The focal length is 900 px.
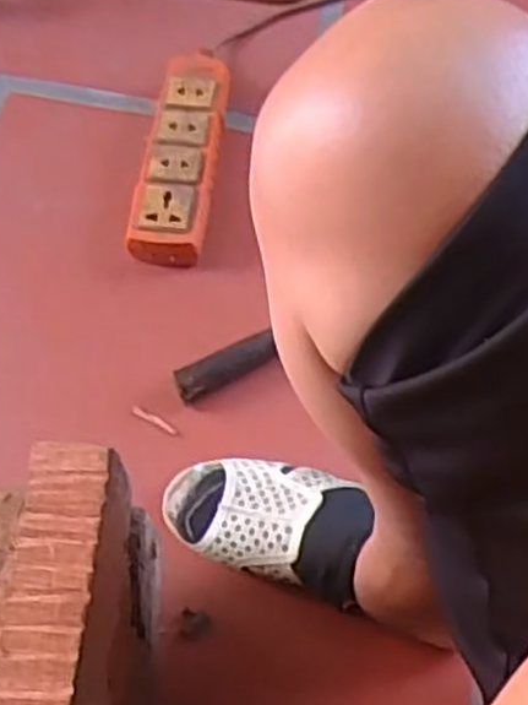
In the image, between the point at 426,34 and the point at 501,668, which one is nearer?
the point at 426,34

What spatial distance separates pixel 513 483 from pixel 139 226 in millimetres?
514

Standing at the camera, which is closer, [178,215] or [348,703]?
[348,703]

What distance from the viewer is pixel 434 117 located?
258mm

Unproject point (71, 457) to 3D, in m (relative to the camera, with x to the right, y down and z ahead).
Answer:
(-0.101, 0.056, 0.467)

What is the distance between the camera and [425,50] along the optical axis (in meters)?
0.263

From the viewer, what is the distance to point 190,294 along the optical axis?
0.766m

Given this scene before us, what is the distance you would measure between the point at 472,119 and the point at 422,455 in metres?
0.110

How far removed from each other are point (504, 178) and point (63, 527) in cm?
28.9

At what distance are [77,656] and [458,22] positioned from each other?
31.8 cm

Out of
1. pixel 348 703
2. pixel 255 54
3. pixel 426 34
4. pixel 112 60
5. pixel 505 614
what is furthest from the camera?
pixel 112 60

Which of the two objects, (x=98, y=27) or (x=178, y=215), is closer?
(x=178, y=215)

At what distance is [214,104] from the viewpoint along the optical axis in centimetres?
82.5

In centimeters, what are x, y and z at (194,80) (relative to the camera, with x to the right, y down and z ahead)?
(-6.2, -24.0, 82.4)

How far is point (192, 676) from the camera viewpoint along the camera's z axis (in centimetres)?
61.4

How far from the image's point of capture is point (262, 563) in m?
0.617

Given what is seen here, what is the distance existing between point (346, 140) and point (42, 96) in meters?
0.685

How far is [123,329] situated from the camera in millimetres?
755

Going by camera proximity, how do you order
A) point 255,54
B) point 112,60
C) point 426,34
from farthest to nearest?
1. point 112,60
2. point 255,54
3. point 426,34

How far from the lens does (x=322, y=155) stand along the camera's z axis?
0.893ft

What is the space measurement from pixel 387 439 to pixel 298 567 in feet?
1.032

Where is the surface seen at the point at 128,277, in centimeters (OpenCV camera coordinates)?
(-11.7, -6.3, 77.7)

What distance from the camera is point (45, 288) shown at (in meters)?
0.781
